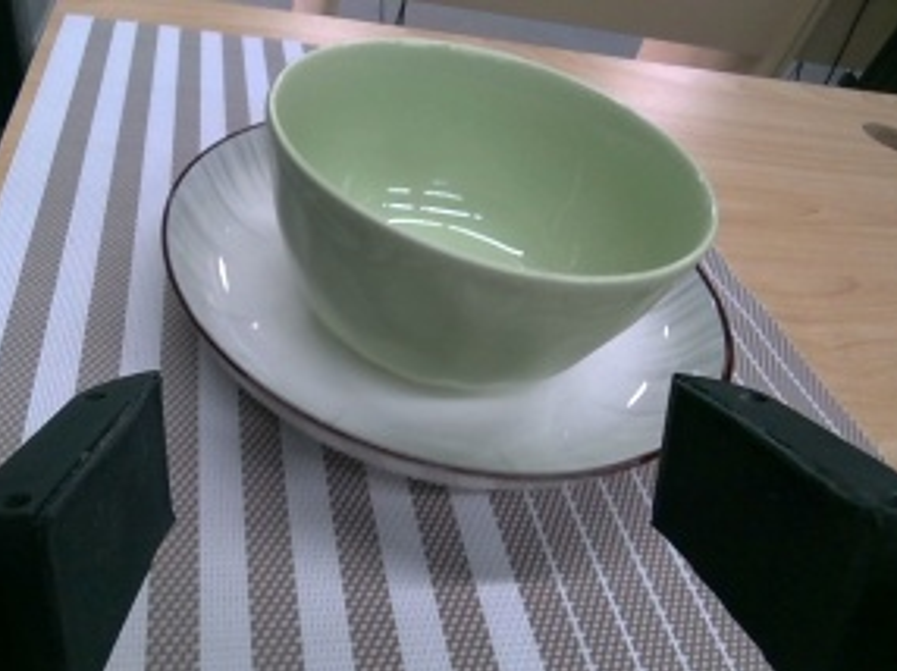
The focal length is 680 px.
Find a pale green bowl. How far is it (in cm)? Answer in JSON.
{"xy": [493, 211], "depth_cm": 24.1}
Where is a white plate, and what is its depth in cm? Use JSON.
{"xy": [547, 431], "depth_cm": 20.2}
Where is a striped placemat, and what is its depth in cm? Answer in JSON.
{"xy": [381, 612], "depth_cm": 16.1}
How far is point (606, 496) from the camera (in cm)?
19.8
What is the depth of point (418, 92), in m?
0.223
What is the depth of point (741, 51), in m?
1.689
